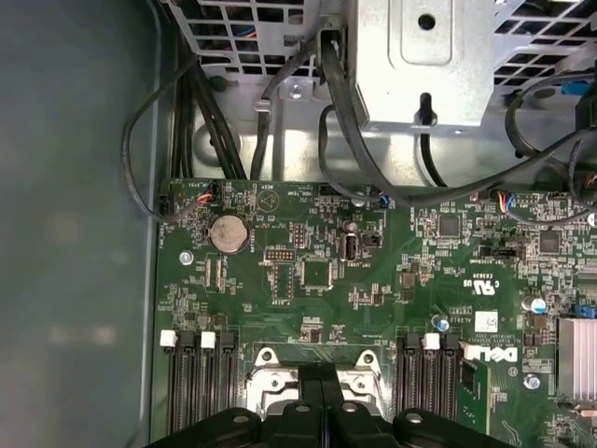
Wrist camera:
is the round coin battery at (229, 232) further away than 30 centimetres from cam no
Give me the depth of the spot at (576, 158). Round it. 20 centimetres
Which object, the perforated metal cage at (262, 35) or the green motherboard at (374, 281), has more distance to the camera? the green motherboard
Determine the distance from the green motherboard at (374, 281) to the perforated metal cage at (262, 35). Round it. 14 centimetres
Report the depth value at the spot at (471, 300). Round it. 21 centimetres
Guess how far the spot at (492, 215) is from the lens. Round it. 21 centimetres
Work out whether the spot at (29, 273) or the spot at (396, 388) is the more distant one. the spot at (396, 388)
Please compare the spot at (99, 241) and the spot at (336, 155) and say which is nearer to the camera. the spot at (99, 241)
